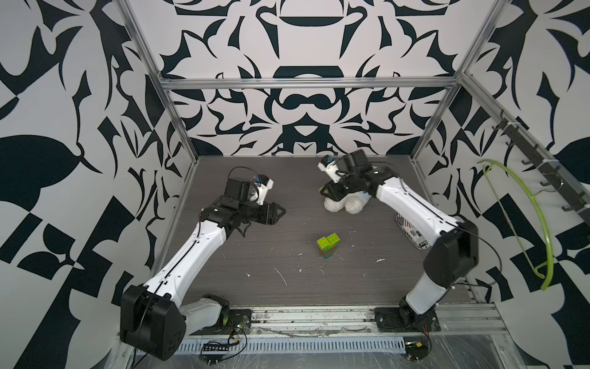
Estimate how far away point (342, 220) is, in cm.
100.3
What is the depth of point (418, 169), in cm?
124.7
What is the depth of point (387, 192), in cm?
56.7
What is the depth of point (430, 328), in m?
0.737
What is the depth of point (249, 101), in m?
1.033
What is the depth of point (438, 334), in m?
0.733
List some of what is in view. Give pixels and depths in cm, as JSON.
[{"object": "black connector box", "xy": [415, 351], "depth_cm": 72.8}]
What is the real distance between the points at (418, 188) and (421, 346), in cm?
66.1
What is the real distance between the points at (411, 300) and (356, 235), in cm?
33.4
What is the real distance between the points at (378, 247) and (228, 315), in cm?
59.1
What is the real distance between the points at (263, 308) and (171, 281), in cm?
44.8
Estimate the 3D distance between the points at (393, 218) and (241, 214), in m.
0.679
